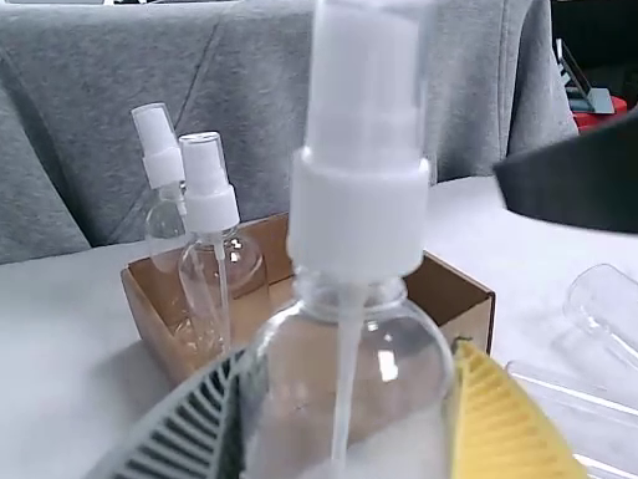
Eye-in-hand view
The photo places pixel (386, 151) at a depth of 8.3 cm.
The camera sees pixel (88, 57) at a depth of 36.5 cm.
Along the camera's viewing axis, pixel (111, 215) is 43.3 cm out.
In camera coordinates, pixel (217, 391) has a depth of 10.4 cm.
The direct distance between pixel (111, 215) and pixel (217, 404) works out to 36.4 cm.
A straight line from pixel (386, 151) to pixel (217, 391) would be 5.4 cm long.
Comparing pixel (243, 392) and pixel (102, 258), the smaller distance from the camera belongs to pixel (243, 392).
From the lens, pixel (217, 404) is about 10.0 cm away.
